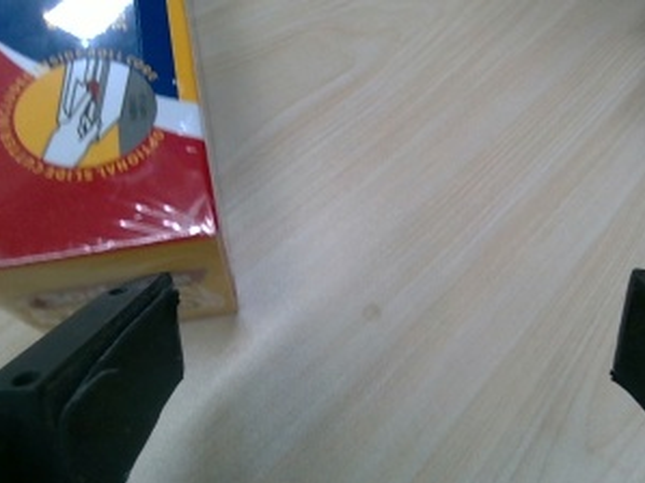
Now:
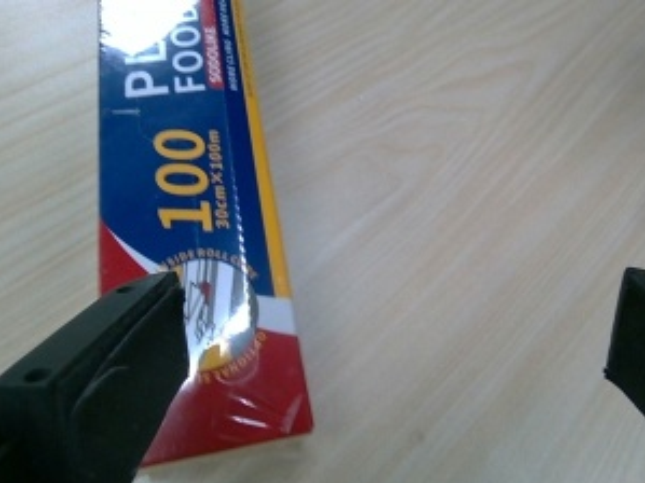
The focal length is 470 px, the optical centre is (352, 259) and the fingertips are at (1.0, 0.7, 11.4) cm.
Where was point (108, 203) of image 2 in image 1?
out of view
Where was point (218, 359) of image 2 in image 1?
[105, 154]
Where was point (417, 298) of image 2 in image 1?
[372, 172]
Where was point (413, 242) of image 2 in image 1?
[368, 119]
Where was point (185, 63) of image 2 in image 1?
out of view
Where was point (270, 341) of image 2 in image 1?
[169, 142]
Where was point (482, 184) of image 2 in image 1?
[444, 66]
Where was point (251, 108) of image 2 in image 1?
out of view
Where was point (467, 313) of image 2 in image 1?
[429, 188]
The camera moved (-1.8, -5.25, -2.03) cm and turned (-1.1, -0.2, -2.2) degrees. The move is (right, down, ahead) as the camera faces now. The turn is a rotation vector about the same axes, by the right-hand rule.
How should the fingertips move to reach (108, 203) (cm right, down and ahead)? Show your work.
Match in image 1: out of view, so can't triangulate
Depth by eye ≈ 13.3 cm
Right of the camera = (x − centre x) × depth / focal length = (108 − 352) × 13.3 / 470 = -6.9 cm
Down from the camera = (y − centre y) × depth / focal length = (203 − 259) × 13.3 / 470 = -1.6 cm
Offset = (right, down, depth) − fingertips = (-6.9, -1.6, 13.3) − (1.0, 0.7, 11.4) = (-7.9, -2.3, 1.9) cm
Between the fingers? no
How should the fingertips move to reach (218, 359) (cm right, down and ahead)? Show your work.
Match in image 1: (105, 154)
Lens distortion: small
Without the rotation = (105, 154) rotated by (1.1, 0.2, 2.2) degrees = (110, 135)
Disparity in y = 135 − 359 = -224 px
Pixels from centre = 135 − 259 = -124 px
Depth = (focal length × move down − pixels from centre × move ahead) / disparity = (470 × (-5.25) − (-124) × (-2.03)) / (-224) = (-2467.5 − 251.72) / (-224) = -2719.22 / (-224) = 12.1 cm
Right of the camera = (x − centre x) × depth / focal length = (218 − 352) × 12.1 / 470 = -3.4 cm
Down from the camera = (y − centre y) × depth / focal length = (359 − 259) × 12.1 / 470 = 2.6 cm
Offset = (right, down, depth) − fingertips = (-3.4, 2.6, 12.1) − (1.0, 0.7, 11.4) = (-4.4, 1.9, 0.7) cm
Between the fingers? no
